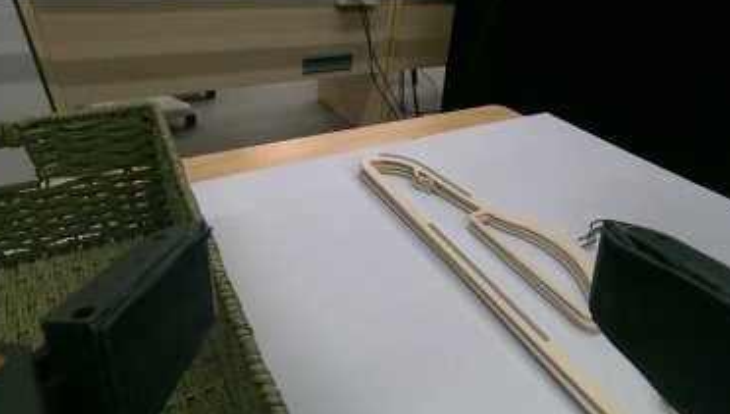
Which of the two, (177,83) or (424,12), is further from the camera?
(424,12)

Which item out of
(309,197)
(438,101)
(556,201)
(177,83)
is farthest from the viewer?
(438,101)

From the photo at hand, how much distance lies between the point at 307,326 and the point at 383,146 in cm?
31.8

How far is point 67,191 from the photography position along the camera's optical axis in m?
0.329

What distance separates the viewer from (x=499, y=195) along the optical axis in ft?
1.634

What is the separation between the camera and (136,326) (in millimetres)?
64

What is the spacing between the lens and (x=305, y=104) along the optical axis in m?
2.203

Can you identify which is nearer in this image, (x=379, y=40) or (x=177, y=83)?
(x=177, y=83)

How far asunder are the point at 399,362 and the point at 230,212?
8.85 inches

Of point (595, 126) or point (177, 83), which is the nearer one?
point (595, 126)

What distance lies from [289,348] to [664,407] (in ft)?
0.854

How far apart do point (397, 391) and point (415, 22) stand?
166.0cm

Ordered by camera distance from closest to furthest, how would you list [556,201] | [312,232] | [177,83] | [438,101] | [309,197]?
1. [312,232]
2. [309,197]
3. [556,201]
4. [177,83]
5. [438,101]

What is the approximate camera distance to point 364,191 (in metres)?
0.478

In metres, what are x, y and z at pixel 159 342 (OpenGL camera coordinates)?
(-0.035, -0.023, -0.071)

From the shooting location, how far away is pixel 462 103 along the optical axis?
1533mm

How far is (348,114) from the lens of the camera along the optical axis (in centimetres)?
207.5

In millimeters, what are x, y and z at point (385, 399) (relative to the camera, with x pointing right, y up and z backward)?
(13, -125, -273)

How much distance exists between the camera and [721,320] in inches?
2.53

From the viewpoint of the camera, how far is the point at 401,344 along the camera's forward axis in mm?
311

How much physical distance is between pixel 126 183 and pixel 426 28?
161.7 centimetres

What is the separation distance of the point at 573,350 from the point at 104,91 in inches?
56.60

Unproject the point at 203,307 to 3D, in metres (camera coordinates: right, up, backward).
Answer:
(-0.034, -0.021, -0.088)
